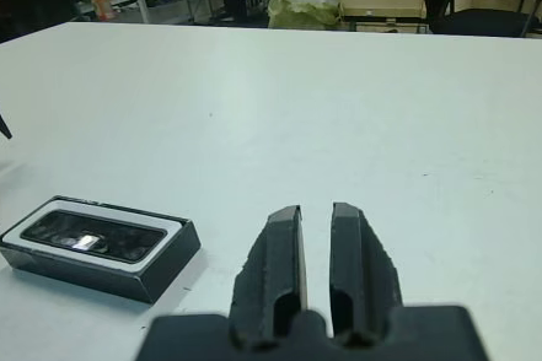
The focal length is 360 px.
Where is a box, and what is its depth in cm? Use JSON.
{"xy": [97, 263], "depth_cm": 19.2}
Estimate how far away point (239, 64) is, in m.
0.507
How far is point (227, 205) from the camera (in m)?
0.262
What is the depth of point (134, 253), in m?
0.197
